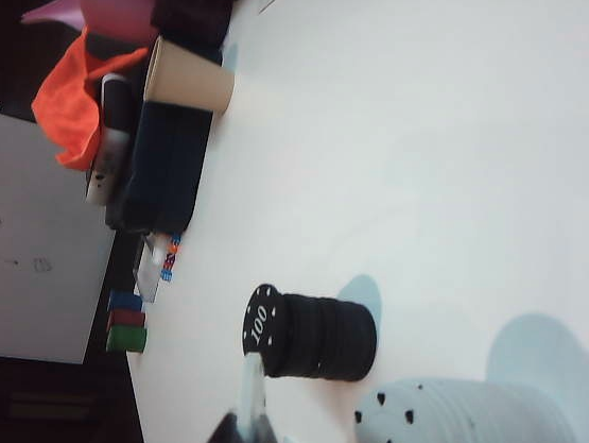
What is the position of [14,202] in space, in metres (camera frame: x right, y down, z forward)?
(-1.066, -0.073, 1.838)

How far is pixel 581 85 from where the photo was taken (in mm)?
158

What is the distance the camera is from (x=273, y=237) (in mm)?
368

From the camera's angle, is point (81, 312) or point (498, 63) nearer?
point (498, 63)

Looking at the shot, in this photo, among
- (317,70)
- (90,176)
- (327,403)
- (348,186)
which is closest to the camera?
(327,403)

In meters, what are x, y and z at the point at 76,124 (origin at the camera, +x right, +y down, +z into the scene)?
(-0.282, -0.125, 0.627)

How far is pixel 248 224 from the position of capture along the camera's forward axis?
0.42 metres

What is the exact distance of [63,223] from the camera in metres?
1.89

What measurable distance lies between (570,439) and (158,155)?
1.774 ft

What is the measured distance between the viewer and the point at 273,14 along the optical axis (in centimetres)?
48.8

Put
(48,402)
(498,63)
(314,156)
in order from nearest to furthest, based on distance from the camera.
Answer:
1. (498,63)
2. (314,156)
3. (48,402)

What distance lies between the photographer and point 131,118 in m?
0.65

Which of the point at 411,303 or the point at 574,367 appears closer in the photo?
the point at 574,367

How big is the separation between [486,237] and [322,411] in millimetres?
134

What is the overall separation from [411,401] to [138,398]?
653 mm

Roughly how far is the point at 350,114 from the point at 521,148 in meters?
0.14

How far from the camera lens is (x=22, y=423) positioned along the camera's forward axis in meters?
2.79

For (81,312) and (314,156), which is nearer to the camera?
(314,156)

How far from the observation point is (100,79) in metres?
0.68

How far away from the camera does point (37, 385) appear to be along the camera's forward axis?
277.4 cm

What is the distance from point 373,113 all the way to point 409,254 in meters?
0.09

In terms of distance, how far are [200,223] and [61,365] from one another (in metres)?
1.74

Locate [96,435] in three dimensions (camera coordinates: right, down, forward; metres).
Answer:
(-1.199, 1.289, 2.907)
